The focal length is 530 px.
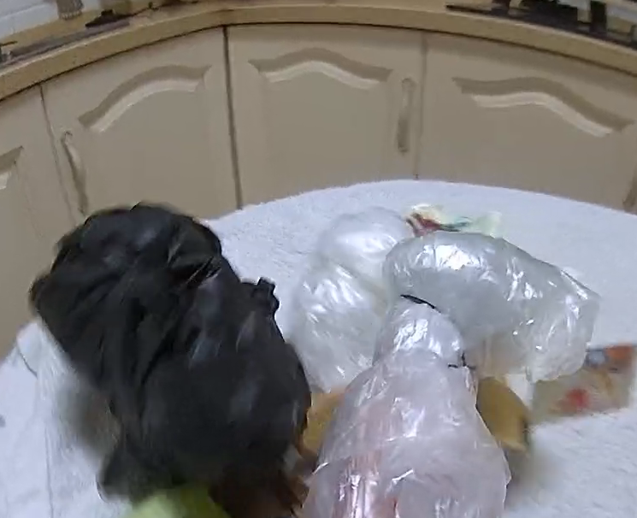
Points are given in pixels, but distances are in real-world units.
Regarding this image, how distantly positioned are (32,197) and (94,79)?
0.206 metres

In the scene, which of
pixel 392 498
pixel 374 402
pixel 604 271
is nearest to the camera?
pixel 392 498

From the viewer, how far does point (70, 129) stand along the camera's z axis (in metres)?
0.769

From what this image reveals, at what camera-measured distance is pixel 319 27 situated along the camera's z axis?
3.093 feet

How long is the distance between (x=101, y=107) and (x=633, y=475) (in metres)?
0.862

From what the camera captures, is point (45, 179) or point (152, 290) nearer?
point (152, 290)

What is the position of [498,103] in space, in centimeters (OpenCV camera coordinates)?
(28.5, -27.0, 86.0)

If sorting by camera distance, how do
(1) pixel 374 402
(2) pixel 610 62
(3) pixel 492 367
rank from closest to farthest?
(1) pixel 374 402, (3) pixel 492 367, (2) pixel 610 62

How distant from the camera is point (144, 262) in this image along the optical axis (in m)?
0.176

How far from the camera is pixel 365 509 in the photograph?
96mm

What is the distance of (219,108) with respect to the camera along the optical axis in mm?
1068

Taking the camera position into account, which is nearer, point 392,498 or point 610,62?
point 392,498

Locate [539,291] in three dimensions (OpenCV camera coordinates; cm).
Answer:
(6.2, 0.8, 14.7)

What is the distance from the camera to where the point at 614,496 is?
16.0 centimetres

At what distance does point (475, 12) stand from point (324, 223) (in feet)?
2.348

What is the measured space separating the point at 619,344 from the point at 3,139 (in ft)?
2.478

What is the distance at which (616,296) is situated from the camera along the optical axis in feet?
0.872

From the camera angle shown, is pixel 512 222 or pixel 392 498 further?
pixel 512 222

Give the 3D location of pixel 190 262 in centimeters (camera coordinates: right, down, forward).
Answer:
(-4.1, 0.0, 17.3)

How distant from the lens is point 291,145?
1094mm

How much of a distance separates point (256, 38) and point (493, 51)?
1.457 ft

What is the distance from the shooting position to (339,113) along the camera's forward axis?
1009 millimetres

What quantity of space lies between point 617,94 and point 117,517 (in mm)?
866
